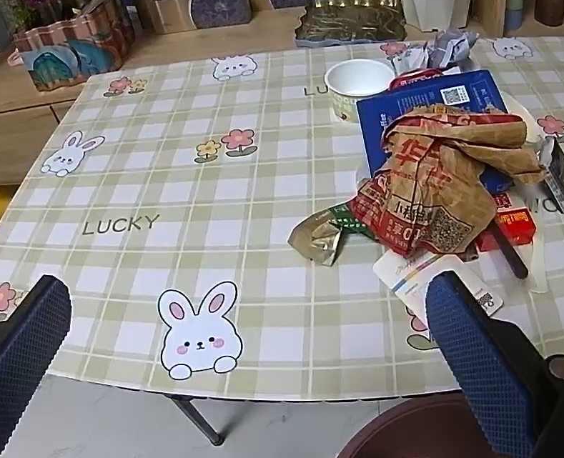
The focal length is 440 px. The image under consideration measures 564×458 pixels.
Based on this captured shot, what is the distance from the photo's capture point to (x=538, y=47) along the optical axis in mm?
600

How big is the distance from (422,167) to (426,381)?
6.71 inches

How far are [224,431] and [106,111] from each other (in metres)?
0.615

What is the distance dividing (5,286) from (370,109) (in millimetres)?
447

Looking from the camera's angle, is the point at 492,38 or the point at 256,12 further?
the point at 256,12

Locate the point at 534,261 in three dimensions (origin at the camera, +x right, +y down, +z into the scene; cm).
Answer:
(23.8, 4.0, 36.9)

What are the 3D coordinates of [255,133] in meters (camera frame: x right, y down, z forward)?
(-0.033, -0.120, 0.545)

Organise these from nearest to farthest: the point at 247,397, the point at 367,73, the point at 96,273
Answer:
the point at 247,397
the point at 96,273
the point at 367,73

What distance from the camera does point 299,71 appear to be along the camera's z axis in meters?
0.630

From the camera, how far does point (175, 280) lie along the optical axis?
1.360 feet

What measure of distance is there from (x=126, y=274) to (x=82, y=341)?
0.277 feet

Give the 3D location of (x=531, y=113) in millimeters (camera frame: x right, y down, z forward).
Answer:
(333, -136, 500)

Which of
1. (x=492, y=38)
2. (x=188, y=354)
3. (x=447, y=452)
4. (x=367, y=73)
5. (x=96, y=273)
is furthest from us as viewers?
(x=492, y=38)

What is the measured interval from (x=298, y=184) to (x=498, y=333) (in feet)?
1.304

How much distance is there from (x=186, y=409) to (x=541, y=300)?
1.575 ft

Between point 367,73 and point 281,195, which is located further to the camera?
point 367,73

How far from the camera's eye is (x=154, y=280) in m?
0.418

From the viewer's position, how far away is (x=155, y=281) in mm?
416

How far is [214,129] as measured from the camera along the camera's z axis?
561 mm

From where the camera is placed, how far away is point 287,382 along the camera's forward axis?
1.108 feet

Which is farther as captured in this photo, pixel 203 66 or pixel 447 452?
pixel 203 66

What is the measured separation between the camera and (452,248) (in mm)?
367

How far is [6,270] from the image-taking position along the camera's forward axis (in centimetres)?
44.2
